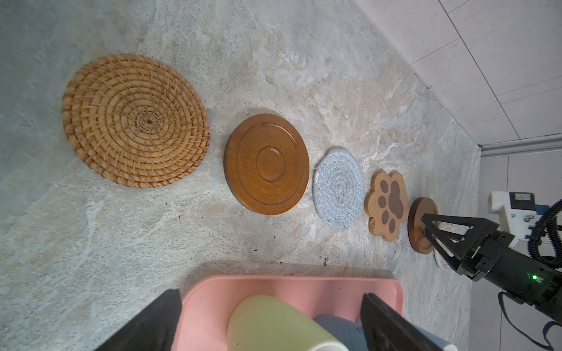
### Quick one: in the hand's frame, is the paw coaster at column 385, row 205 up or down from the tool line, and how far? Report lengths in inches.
3.9 in down.

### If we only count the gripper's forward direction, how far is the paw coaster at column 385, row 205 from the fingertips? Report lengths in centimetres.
23.4 cm.

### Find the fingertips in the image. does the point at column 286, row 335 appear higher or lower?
Lower.

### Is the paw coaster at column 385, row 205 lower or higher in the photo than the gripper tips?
Higher.

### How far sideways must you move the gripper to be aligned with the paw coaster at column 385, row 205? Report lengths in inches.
8.1 in right.

